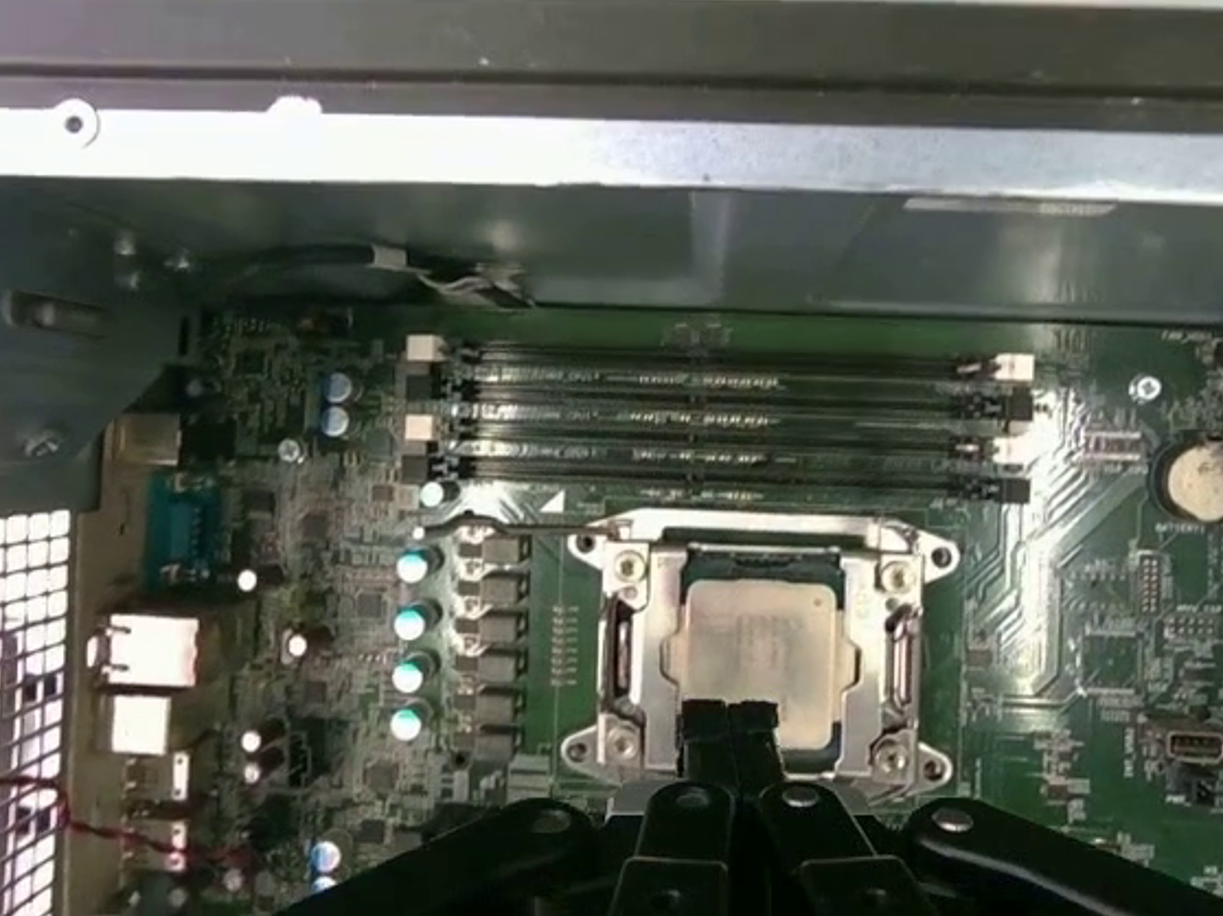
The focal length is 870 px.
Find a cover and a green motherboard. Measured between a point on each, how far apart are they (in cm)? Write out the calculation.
Cover: pixel (634, 636), depth ~ 22.5 cm
Green motherboard: pixel (1092, 594), depth ~ 22.7 cm
Gap across the image ~ 12.1 cm
Depth gap = 22.7 - 22.5 = 0.2 cm
Distance = sqrt(gap across the image**2 + depth gap**2) = sqrt(12.1**2 + 0.2**2) = 12.1 cm
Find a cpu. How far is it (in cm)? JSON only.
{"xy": [752, 640], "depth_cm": 22.3}
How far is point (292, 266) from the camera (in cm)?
18.2
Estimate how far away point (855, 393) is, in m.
0.230
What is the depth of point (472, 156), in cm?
8.6
